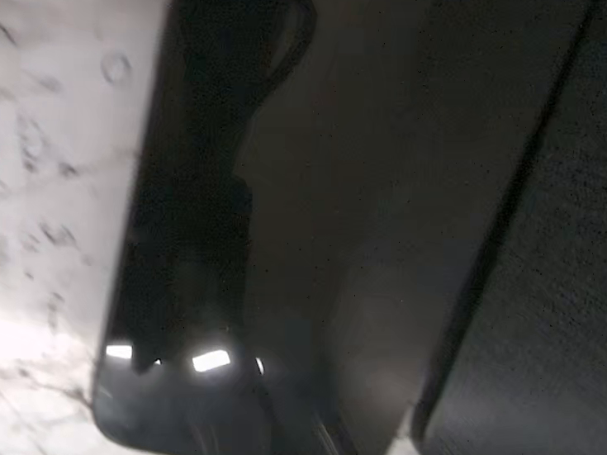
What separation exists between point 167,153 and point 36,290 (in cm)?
4.2

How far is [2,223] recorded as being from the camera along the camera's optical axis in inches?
4.17

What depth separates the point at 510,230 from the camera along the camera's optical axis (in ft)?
0.430

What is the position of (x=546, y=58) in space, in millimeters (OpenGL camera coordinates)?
(39, 28, -122)

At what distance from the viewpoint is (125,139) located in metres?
0.110

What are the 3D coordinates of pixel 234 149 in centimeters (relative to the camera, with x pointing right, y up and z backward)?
(-1.4, 1.4, -10.8)

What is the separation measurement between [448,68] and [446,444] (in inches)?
3.11

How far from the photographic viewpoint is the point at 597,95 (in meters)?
0.127

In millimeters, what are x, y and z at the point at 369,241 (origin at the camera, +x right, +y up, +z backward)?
(11, -3, -123)

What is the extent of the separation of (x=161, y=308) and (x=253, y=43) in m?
0.051

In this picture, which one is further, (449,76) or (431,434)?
(431,434)

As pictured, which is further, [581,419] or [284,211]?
[581,419]

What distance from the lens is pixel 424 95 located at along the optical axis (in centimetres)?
11.7

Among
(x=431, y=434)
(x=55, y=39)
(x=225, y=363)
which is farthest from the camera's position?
(x=431, y=434)

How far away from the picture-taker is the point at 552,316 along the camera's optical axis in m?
0.140

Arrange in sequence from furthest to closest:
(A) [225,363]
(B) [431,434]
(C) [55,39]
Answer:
(B) [431,434], (A) [225,363], (C) [55,39]

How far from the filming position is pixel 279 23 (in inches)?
4.12

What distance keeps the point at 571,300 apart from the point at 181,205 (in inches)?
3.28

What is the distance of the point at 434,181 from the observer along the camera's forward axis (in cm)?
12.3

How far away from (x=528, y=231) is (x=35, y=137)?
0.100 metres

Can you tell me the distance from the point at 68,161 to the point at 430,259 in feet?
0.250

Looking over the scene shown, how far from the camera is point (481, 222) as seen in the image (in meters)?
0.128

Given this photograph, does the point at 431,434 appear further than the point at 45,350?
Yes
